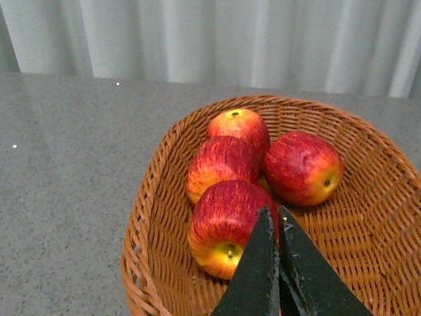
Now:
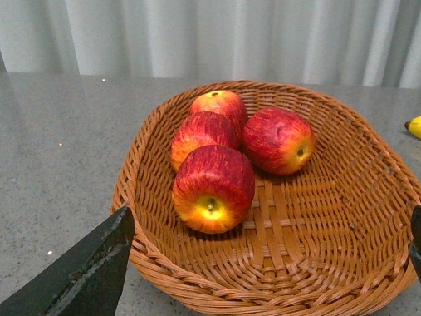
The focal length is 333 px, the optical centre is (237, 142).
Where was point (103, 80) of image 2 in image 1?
[117, 84]
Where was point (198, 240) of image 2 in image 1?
[215, 284]
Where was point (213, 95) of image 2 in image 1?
[233, 115]
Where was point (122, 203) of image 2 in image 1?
[133, 249]
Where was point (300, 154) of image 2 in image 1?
[326, 185]
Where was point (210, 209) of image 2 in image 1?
[230, 255]
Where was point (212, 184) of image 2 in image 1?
[233, 231]
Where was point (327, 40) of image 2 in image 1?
[353, 47]
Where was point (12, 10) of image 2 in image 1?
[27, 10]
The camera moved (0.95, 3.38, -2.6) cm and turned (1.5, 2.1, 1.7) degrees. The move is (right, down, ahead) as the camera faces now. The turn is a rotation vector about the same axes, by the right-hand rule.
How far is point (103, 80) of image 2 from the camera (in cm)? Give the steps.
Match in image 1: (117, 84)
Lens distortion: small
Without the rotation = (117, 84) rotated by (-1.5, -2.1, -1.7) degrees = (102, 96)
Parallax in y = 96 - 80 = 16 px
Pixels from centre = 96 - 142 = -46 px
Depth = (focal length * move down - pixels from centre * move ahead) / parallax = (333 * 3.38 - (-46) * (-2.6)) / 16 = (1125.54 - 119.6) / 16 = 1005.94 / 16 = 62.9 cm
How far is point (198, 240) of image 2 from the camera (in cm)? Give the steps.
Match in image 1: (215, 284)
Lens distortion: small
Without the rotation = (215, 284) rotated by (-1.5, -2.1, -1.7) degrees = (207, 296)
Parallax in y = 296 - 240 = 56 px
Pixels from centre = 296 - 142 = 154 px
Depth = (focal length * move down - pixels from centre * move ahead) / parallax = (333 * 3.38 - 154 * (-2.6)) / 56 = (1125.54 - (-400.4)) / 56 = 1525.94 / 56 = 27.2 cm
